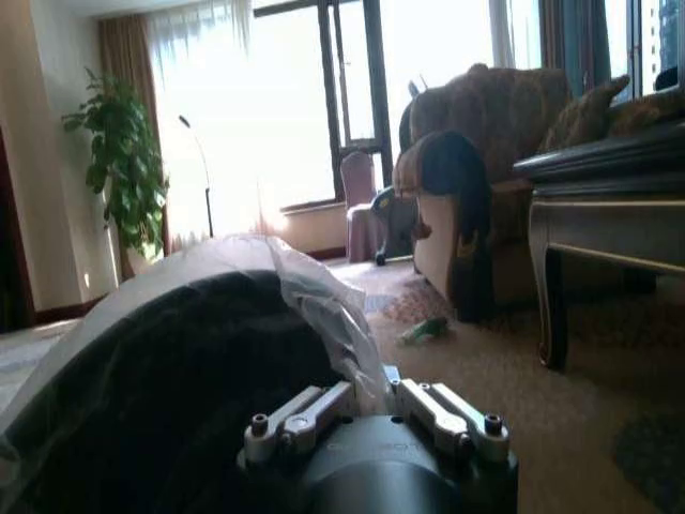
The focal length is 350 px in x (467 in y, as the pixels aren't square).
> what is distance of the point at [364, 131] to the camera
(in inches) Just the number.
162.8
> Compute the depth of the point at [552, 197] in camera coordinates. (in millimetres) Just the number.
1015
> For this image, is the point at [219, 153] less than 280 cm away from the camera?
no
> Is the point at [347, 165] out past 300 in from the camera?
no
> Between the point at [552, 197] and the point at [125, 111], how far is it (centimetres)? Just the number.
354.9
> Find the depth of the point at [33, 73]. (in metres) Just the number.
3.009
